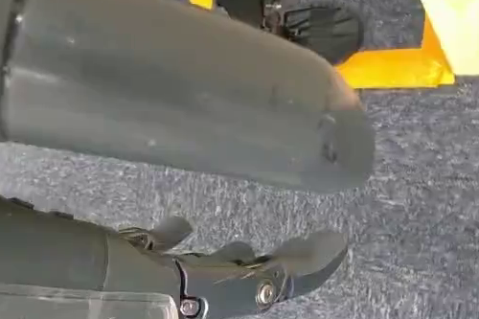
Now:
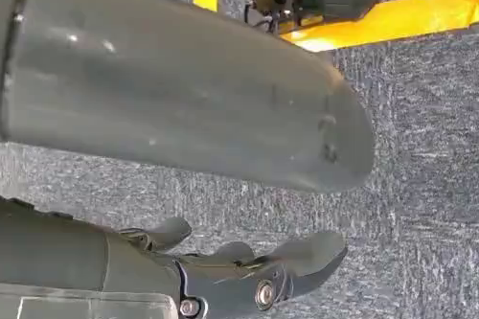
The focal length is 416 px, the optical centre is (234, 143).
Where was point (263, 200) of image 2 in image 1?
[235, 223]
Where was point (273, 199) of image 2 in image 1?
[243, 223]
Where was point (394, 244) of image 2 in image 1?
[348, 280]
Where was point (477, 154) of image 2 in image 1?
[431, 207]
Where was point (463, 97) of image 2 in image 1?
[424, 152]
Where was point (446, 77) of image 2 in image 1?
[412, 131]
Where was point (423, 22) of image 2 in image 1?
[397, 76]
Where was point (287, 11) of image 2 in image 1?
hidden
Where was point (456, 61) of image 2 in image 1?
[422, 118]
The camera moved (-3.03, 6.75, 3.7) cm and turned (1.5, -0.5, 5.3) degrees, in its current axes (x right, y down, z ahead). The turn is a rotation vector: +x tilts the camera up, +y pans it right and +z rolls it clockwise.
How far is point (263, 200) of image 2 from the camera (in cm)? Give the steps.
In image 1: (235, 223)
Lens distortion: small
Without the rotation = (235, 223) rotated by (-1.5, 0.5, -5.3) degrees = (247, 234)
Disparity in y = 234 - 200 = 34 px
Pixels from centre = 234 - 143 = 91 px
Depth = (focal length × move down - pixels from centre × move ahead) / disparity = (416 × 6.75 - 91 × 3.7) / 34 = (2808 - 336.7) / 34 = 2471.3 / 34 = 72.7 cm
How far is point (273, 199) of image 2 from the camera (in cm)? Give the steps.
In image 1: (243, 223)
Lens distortion: small
Without the rotation = (243, 223) rotated by (-1.5, 0.5, -5.3) degrees = (255, 233)
Disparity in y = 233 - 199 = 34 px
Pixels from centre = 233 - 143 = 90 px
Depth = (focal length × move down - pixels from centre × move ahead) / disparity = (416 × 6.75 - 90 × 3.7) / 34 = (2808 - 333) / 34 = 2475 / 34 = 72.8 cm
